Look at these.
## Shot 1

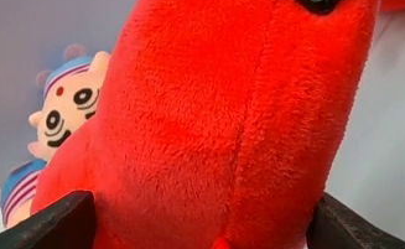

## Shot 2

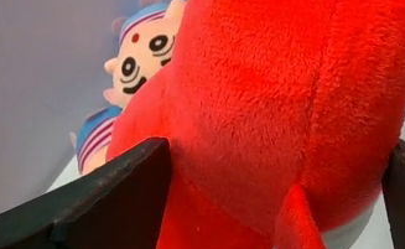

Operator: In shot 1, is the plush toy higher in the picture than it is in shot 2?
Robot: no
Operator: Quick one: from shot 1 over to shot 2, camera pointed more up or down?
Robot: down
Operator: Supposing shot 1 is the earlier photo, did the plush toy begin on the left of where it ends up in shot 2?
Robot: yes
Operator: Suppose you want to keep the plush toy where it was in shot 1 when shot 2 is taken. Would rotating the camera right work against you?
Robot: no
